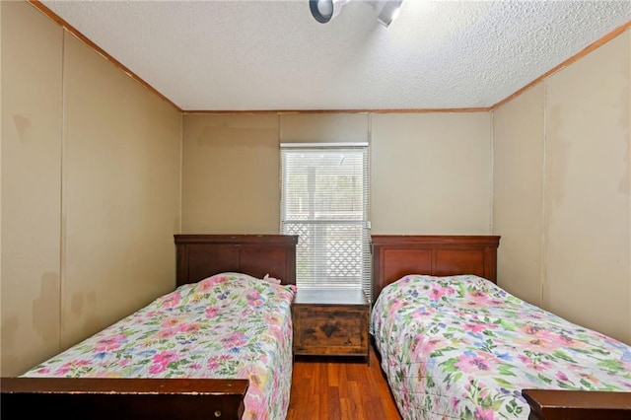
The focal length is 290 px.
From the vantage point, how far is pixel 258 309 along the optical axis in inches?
85.8

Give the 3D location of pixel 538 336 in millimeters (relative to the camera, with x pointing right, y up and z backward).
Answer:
(1258, -714, -1655)

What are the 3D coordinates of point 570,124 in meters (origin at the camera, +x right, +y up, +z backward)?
(1.68, 0.56, -1.93)

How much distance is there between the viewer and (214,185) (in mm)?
2939

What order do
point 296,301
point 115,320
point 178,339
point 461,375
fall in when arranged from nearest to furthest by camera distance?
point 461,375 < point 178,339 < point 115,320 < point 296,301

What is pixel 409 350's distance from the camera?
179 cm

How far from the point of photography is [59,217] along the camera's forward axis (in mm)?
1541

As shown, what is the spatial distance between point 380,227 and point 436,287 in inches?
29.4

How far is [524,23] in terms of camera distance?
157 cm

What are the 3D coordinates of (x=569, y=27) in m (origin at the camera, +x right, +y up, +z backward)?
(1.39, 1.00, -1.61)

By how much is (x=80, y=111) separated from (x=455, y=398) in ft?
7.98

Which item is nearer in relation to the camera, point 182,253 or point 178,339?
point 178,339

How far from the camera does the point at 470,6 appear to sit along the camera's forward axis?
1438 millimetres

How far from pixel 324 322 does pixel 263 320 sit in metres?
0.68

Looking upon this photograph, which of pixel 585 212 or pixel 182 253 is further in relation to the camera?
pixel 182 253

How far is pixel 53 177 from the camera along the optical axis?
1502 millimetres

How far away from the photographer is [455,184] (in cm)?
288

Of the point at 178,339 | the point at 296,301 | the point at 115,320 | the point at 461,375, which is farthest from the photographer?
the point at 296,301

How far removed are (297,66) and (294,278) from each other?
1853 mm

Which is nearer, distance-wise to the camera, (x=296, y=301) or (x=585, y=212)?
(x=585, y=212)

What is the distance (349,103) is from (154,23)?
162 cm

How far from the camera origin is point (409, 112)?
2.89 metres

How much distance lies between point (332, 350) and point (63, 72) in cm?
255
